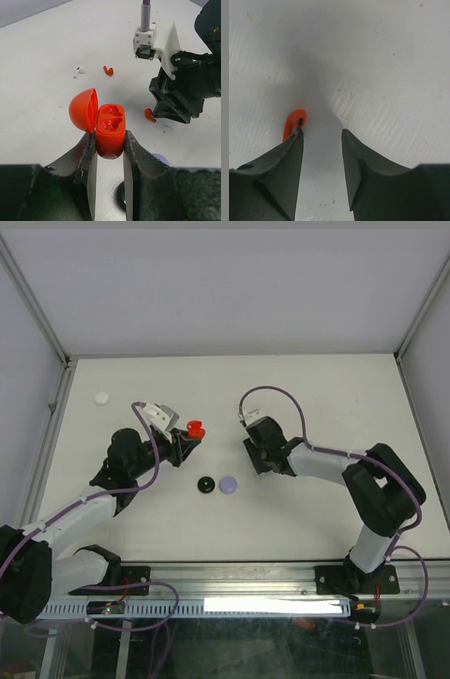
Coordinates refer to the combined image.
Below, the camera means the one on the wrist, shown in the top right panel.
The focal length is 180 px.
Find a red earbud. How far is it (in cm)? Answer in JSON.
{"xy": [294, 121], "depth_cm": 14.7}
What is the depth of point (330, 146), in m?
0.16
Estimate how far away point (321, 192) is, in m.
0.17
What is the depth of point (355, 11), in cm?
13.6
